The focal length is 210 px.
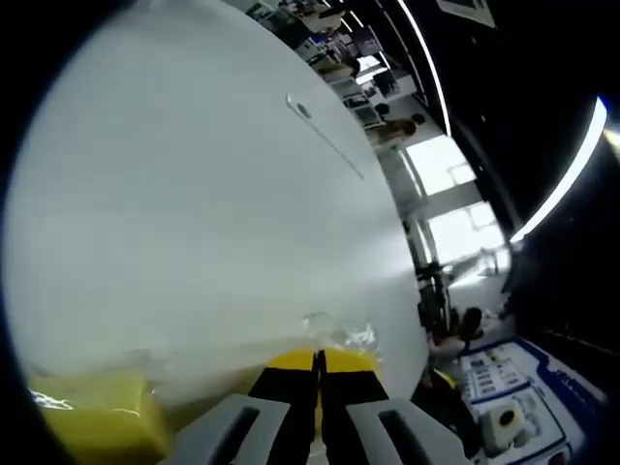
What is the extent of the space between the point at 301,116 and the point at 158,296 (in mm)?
347

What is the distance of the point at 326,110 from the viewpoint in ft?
1.532

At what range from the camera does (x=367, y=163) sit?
0.657 metres

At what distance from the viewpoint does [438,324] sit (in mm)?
720

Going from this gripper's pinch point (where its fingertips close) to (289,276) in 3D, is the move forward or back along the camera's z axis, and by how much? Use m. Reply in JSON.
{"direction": "forward", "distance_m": 0.046}

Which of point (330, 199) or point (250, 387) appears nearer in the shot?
point (250, 387)

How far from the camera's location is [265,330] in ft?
0.436

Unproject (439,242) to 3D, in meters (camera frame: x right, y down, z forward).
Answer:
(2.657, -0.247, 4.047)

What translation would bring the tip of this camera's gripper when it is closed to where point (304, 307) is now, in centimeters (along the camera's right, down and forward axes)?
(-1.1, -0.4, 5.0)

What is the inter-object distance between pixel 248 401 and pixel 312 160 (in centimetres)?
29.3

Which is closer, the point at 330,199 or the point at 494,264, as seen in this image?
the point at 330,199

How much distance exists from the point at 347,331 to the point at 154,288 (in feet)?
0.641

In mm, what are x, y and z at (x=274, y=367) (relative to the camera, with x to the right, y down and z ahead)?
(-22, 54, 85)

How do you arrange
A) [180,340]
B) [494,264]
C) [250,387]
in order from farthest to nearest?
[494,264]
[250,387]
[180,340]

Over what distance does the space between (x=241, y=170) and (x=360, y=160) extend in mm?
500

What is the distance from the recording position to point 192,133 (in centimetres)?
11.7

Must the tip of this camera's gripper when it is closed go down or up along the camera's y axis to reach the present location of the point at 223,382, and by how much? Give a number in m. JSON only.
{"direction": "down", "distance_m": 0.024}

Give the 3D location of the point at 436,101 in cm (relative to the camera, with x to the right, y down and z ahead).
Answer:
(287.8, -378.5, 341.5)

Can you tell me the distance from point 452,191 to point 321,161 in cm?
493.0

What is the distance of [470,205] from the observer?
3.689 metres

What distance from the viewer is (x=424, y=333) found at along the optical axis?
0.689m

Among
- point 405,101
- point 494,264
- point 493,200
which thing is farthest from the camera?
point 405,101

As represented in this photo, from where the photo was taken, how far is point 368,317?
0.280 metres

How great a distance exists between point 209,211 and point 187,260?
0.038m

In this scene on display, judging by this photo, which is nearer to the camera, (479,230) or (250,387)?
(250,387)

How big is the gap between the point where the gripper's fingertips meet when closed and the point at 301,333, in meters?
0.041

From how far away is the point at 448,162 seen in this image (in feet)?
12.936
